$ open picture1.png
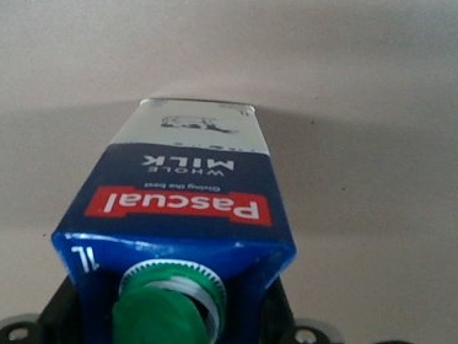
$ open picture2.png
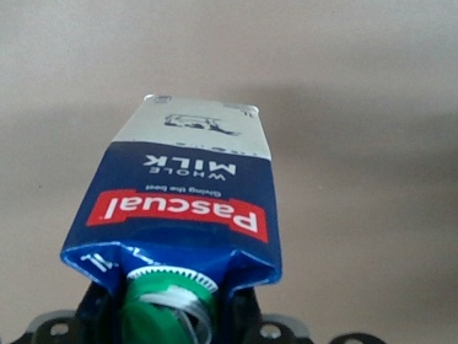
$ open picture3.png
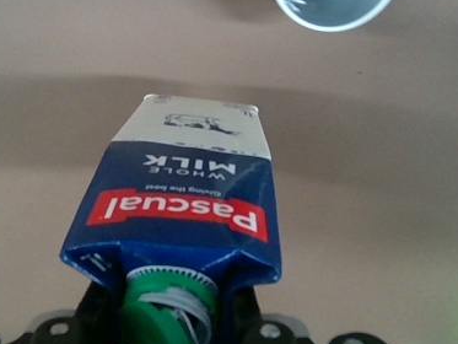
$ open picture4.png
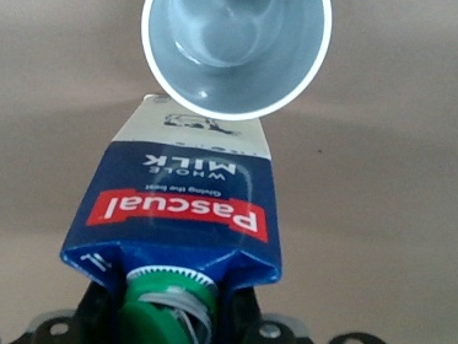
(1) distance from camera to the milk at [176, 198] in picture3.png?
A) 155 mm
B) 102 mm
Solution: A
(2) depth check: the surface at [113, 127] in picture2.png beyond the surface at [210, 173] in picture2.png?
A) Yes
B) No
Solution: A
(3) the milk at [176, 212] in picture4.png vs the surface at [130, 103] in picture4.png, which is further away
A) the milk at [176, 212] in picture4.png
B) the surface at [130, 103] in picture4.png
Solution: B
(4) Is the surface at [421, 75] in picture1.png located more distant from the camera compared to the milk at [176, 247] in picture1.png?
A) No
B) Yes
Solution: B
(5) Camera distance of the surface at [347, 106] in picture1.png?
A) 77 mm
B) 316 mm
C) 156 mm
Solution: B
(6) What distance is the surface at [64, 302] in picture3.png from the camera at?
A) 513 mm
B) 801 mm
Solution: A
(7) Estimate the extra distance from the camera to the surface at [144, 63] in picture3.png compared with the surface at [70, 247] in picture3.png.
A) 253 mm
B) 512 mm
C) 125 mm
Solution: A
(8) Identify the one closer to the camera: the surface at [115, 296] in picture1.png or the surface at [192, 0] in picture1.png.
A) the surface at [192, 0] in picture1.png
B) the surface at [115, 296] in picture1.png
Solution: B
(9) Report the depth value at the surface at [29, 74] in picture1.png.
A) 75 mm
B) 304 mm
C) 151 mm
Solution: B
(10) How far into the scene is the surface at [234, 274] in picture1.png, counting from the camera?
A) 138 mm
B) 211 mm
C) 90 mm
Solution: A
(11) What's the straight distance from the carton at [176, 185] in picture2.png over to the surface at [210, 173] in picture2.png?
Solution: 15 mm
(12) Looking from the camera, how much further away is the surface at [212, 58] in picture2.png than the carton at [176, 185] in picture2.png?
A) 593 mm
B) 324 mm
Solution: B
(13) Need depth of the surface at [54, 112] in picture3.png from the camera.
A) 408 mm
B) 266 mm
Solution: A
